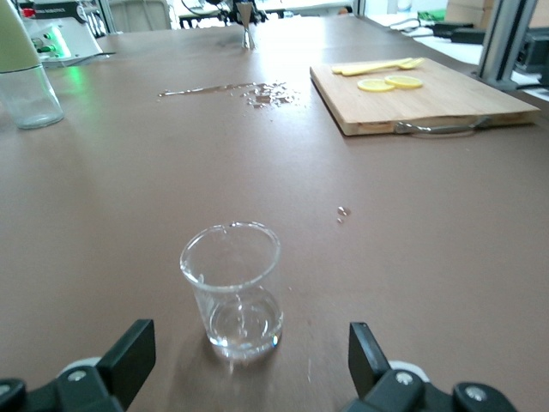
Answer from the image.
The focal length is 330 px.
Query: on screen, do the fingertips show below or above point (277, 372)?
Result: The fingertips appear above point (277, 372) in the image.
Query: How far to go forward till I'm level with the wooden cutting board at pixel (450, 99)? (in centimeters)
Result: 30.1 centimeters from the fingertips.
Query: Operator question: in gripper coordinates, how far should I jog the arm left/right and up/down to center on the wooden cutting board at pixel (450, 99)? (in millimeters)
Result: Move 249 millimeters to the right and 172 millimeters up.
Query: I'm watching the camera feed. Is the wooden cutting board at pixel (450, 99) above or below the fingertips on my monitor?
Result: In the image, the wooden cutting board at pixel (450, 99) is above the fingertips.
